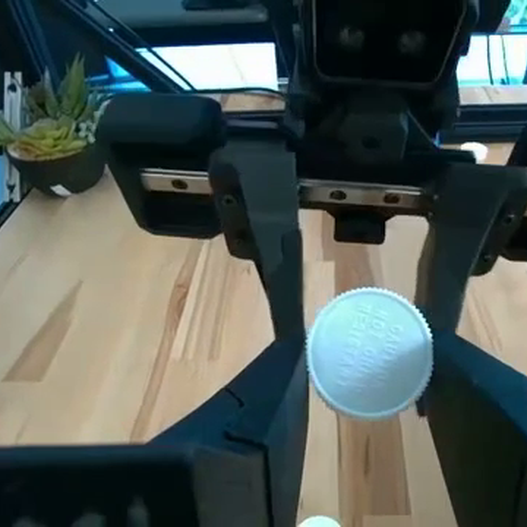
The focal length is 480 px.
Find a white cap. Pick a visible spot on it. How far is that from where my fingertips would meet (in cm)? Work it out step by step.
Where the fingertips would meet: pixel (370, 345), depth ≈ 10.9 cm
White cap: pixel (368, 350), depth ≈ 9.4 cm
Forward = object depth − fingertip depth = 9.4 − 10.9 = -1.5 cm
Right of the fingertips ≈ -0.2 cm
Down from the fingertips ≈ -0.1 cm
Distance = √(forward² + right² + down²) = √((-1.5)² + (-0.2)² + (-0.1)²) = 1.5 cm
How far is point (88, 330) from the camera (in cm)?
39.5
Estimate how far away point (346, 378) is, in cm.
9.3
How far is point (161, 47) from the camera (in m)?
0.892
